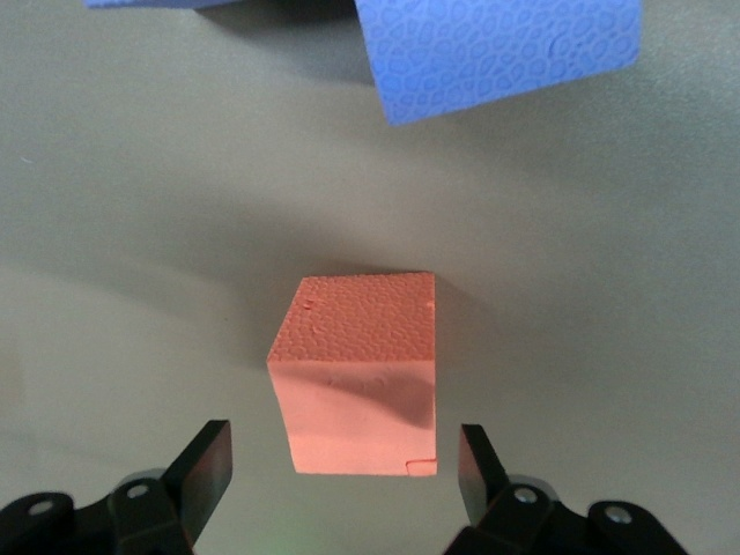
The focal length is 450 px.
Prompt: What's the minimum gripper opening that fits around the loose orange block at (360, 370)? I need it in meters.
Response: 0.059 meters

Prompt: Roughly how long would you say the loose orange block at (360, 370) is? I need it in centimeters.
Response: 8.4 centimeters

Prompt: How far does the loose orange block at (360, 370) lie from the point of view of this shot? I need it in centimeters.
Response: 15.7 centimeters

